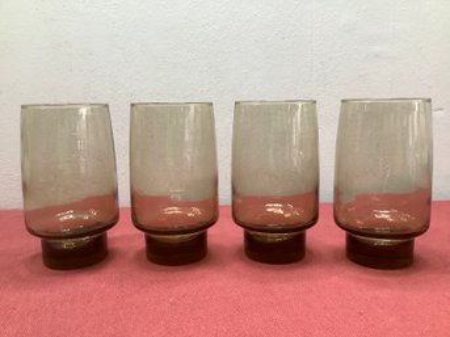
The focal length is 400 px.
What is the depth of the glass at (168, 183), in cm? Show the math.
Edges: (174, 102), (173, 265)
True span ~ 13.1 cm
Span in pixels = sqrt((174 - 173)**2 + (265 - 102)**2) = 163 px
Depth = focal length * true span / span in pixels = 400 * 13.1 / 163 = 32.1 cm
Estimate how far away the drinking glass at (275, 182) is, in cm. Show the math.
Edges: (275, 101), (275, 264)
True span ~ 13.1 cm
Span in pixels = 264 - 101 = 163 px
Depth = focal length * true span / span in pixels = 400 * 13.1 / 163 = 32.1 cm
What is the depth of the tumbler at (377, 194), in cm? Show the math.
Edges: (383, 98), (383, 269)
True span ~ 13.1 cm
Span in pixels = 269 - 98 = 171 px
Depth = focal length * true span / span in pixels = 400 * 13.1 / 171 = 30.6 cm
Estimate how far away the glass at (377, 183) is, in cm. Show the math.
Edges: (387, 99), (379, 268)
True span ~ 13.0 cm
Span in pixels = sqrt((387 - 379)**2 + (268 - 99)**2) = 169 px
Depth = focal length * true span / span in pixels = 400 * 13.0 / 169 = 30.8 cm
